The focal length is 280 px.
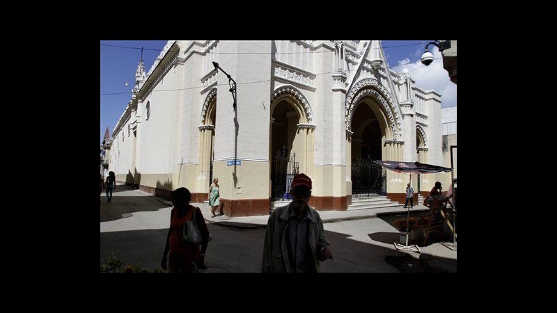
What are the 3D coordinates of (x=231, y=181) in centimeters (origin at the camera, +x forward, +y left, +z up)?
(1104, 184, -99)

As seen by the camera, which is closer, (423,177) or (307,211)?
(307,211)

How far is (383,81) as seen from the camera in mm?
18141

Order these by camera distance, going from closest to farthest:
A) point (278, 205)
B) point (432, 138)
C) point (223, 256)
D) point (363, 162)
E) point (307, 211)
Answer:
point (307, 211) < point (223, 256) < point (278, 205) < point (363, 162) < point (432, 138)

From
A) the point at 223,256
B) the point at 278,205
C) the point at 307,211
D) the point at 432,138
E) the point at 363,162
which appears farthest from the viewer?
the point at 432,138

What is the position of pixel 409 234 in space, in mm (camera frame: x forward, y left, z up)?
(7352, -3416, -2021)

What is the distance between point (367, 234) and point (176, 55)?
47.8 feet

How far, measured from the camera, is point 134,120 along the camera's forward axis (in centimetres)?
2714

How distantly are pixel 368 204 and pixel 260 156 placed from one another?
7661 millimetres

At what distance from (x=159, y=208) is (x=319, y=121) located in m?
8.63

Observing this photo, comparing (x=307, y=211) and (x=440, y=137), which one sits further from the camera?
(x=440, y=137)

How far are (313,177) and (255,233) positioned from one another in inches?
239

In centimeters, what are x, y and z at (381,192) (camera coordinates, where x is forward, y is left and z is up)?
(1886, -686, -239)

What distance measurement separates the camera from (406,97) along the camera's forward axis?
63.7 ft

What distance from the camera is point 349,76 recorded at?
15.8 metres

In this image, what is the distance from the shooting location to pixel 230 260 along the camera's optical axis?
19.0 feet

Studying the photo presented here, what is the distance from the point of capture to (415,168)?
7.84 m

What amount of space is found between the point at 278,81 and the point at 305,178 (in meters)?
11.0

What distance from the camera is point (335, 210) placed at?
13.7 m

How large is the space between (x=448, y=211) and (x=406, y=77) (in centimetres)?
939

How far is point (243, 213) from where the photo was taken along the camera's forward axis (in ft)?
36.5

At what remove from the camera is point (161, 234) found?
7891 millimetres

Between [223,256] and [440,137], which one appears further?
[440,137]
